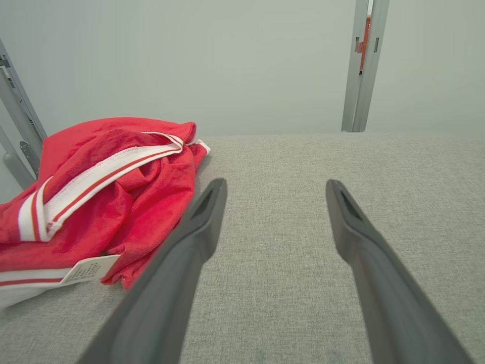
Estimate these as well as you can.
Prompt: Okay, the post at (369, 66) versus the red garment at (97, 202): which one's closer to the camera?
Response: The red garment

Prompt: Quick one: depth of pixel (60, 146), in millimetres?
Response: 281 millimetres

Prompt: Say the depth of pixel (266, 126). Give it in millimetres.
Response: 762 millimetres

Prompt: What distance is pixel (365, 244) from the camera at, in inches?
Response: 2.8 inches

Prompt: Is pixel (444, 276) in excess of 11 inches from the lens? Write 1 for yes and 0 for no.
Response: 0

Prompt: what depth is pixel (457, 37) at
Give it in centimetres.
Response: 54.6 centimetres

